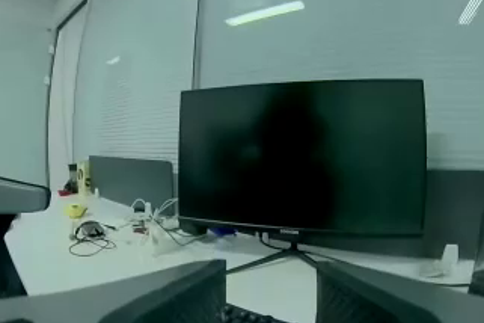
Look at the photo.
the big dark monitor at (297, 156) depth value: 0.510 m
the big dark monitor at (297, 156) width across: 0.337 m
